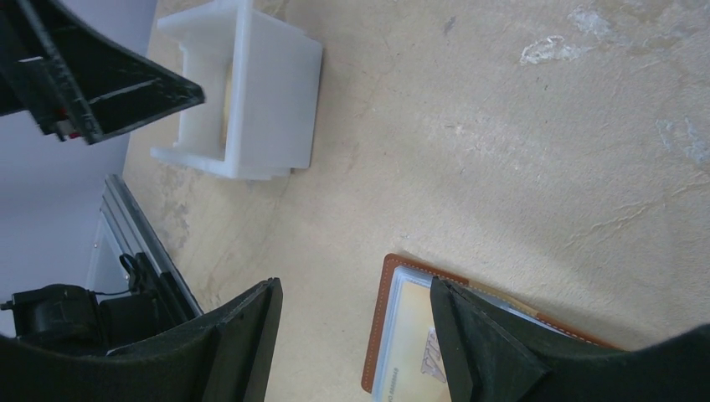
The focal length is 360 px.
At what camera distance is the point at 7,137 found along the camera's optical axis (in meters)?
0.515

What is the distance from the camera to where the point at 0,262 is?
0.606 metres

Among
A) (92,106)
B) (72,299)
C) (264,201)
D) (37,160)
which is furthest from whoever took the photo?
(37,160)

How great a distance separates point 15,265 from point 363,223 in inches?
27.78

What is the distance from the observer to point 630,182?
0.548 feet

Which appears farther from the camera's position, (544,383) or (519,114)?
(519,114)

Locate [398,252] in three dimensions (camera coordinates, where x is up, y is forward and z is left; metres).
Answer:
(-0.032, 0.250, -0.025)

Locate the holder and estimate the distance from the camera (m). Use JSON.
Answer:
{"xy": [412, 328], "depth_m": 0.216}

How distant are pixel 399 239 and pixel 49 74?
0.225 metres

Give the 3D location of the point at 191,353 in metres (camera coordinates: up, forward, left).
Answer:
(-0.028, 0.067, 0.032)

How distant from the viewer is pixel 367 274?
0.879ft

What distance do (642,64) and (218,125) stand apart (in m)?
0.359

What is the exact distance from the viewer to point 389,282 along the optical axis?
0.243 meters

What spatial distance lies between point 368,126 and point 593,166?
146 millimetres

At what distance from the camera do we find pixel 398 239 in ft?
0.819

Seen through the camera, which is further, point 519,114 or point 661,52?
point 519,114

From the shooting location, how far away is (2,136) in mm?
511

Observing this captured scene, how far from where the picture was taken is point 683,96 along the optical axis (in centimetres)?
15.5
